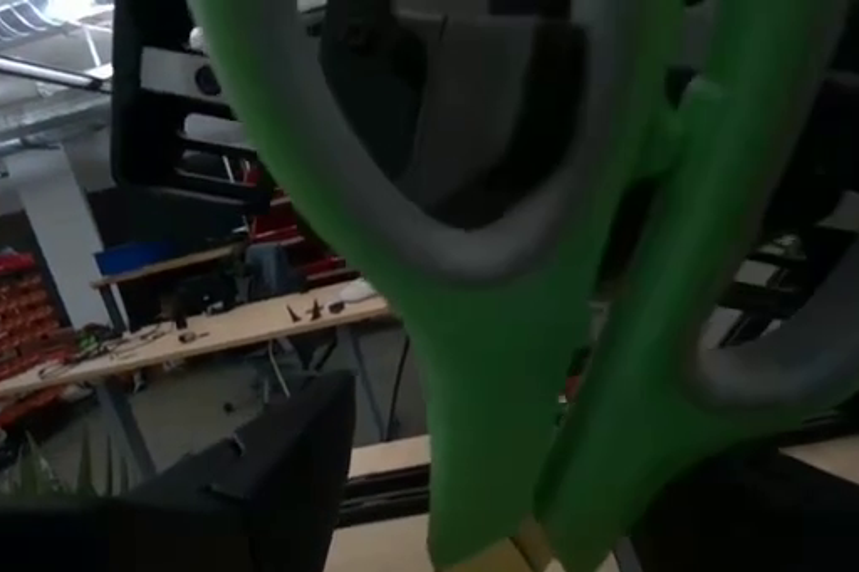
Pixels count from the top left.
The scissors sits 40 millimetres from the gripper's fingertips.
